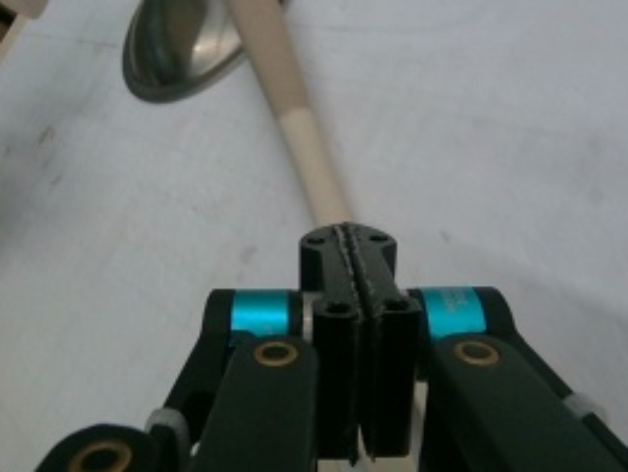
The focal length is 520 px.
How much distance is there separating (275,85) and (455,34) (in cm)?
7.6

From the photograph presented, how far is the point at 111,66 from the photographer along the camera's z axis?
354mm

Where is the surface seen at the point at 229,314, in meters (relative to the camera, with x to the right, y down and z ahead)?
(-0.014, 0.013, 0.084)

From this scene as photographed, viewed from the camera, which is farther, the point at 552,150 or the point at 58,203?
the point at 58,203

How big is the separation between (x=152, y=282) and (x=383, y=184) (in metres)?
0.121

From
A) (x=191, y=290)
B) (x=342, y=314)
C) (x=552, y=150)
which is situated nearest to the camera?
(x=342, y=314)

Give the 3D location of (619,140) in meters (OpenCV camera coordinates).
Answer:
(0.088, -0.027, 0.156)

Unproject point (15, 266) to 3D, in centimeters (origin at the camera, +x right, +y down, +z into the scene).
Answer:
(-19.0, 1.9, 32.3)

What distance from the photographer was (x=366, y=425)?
0.082 m

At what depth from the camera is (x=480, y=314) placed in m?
0.080

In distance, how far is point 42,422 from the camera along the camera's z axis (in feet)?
0.820

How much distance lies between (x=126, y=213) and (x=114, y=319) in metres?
0.060

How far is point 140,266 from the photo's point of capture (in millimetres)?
254

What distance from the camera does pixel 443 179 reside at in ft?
0.596

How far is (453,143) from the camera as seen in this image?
0.185m

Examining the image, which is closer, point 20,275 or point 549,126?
point 549,126

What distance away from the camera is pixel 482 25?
198 mm

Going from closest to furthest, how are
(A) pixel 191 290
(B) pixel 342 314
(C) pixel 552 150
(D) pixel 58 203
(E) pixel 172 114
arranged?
(B) pixel 342 314 < (C) pixel 552 150 < (A) pixel 191 290 < (E) pixel 172 114 < (D) pixel 58 203

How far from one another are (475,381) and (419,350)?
1.6 centimetres

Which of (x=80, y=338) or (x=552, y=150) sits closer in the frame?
(x=552, y=150)

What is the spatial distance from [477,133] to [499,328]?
0.117m

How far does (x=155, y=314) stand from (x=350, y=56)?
0.472 feet

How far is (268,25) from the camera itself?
243mm
